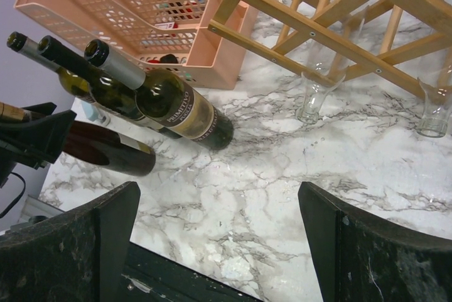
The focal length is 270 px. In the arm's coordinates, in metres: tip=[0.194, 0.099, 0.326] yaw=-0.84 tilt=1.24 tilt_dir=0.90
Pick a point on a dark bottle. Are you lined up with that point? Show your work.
Dark bottle: pixel (112, 94)
Going straight down, the gripper lands at: (318, 223)
Gap right in the picture ≈ -0.258 m
Gap up in the picture ≈ 0.191 m
Picture right, in the arm's axes = (cos(yaw), sin(yaw)) = (cos(-0.84), sin(-0.84)) = (0.667, -0.745)
Picture up, in the arm's axes = (-sin(yaw), cos(yaw)) = (0.745, 0.667)
Move = gap right × picture right + gap up × picture up = -0.258 × (0.667, -0.745) + 0.191 × (0.745, 0.667) = (-0.030, 0.320) m
New position = tip + move = (0.194, 0.099) + (-0.030, 0.320) = (0.164, 0.419) m
Length of the move = √((-0.030)² + 0.320²) = 0.321 m
Lined up (within 0.02 m)? 0.321 ≥ 0.02, so no
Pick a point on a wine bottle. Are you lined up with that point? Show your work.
Wine bottle: pixel (171, 103)
Going straight down, the gripper lands at: (318, 223)
Gap right in the picture ≈ -0.148 m
Gap up in the picture ≈ 0.153 m
Picture right, in the arm's axes = (cos(yaw), sin(yaw)) = (cos(-0.84), sin(-0.84)) = (0.667, -0.745)
Picture up, in the arm's axes = (-sin(yaw), cos(yaw)) = (0.745, 0.667)
Move = gap right × picture right + gap up × picture up = -0.148 × (0.667, -0.745) + 0.153 × (0.745, 0.667) = (0.015, 0.212) m
New position = tip + move = (0.194, 0.099) + (0.015, 0.212) = (0.209, 0.311) m
Length of the move = √(0.015² + 0.212²) = 0.213 m
Lined up (within 0.02 m)? 0.213 ≥ 0.02, so no
